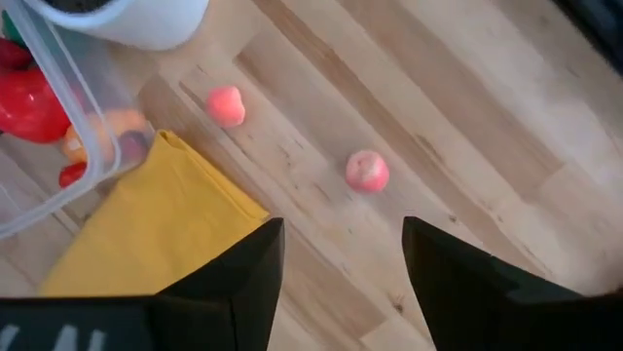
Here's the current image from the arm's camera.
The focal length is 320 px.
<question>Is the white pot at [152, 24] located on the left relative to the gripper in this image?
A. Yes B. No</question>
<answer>A.</answer>
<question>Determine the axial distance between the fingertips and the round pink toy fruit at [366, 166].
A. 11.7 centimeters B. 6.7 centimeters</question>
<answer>A.</answer>
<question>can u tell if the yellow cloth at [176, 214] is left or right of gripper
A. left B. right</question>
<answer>A.</answer>
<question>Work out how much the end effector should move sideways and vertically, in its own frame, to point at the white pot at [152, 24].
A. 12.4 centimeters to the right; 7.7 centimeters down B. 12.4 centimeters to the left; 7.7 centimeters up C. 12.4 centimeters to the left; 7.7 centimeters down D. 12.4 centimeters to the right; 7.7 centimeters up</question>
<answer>B.</answer>
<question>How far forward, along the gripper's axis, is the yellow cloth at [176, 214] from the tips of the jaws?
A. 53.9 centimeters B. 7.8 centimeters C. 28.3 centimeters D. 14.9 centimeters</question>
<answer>D.</answer>
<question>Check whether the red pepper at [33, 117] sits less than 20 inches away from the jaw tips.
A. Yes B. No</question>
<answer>A.</answer>
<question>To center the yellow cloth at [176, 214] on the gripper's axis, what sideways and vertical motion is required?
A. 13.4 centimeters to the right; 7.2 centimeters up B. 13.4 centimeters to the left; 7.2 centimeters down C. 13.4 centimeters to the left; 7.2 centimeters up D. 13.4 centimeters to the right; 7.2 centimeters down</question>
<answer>B.</answer>
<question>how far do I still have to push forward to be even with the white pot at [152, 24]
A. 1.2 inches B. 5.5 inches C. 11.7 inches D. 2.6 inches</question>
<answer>B.</answer>
